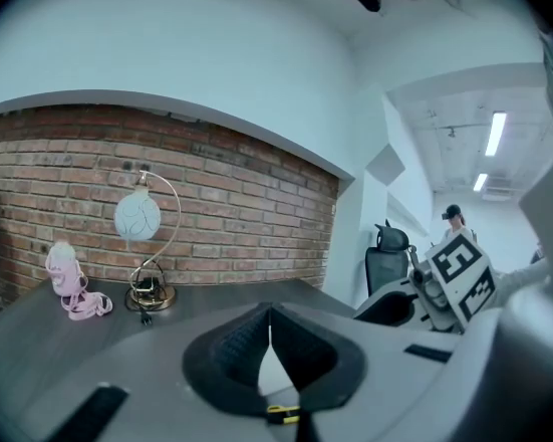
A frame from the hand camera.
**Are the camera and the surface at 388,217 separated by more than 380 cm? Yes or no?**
no

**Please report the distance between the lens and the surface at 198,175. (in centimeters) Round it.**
approximately 55 cm

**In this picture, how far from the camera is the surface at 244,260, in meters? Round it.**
approximately 0.68 m

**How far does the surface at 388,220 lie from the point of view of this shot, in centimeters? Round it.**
approximately 164 cm

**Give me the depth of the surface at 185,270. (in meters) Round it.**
approximately 0.54 m

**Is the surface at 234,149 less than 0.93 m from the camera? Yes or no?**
yes

